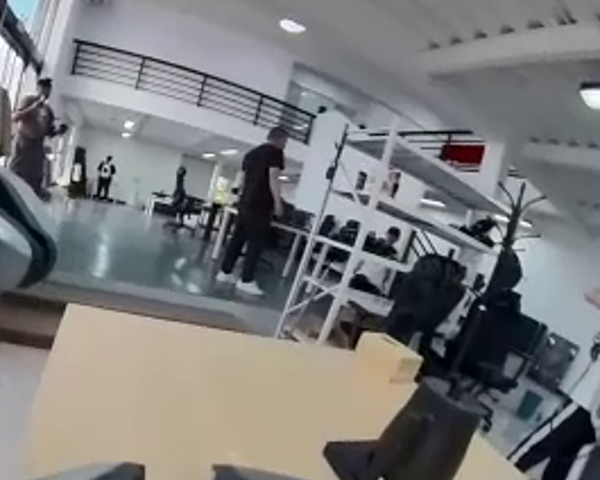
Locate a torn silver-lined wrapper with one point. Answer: Torn silver-lined wrapper not visible.
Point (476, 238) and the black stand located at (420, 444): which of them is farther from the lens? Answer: point (476, 238)
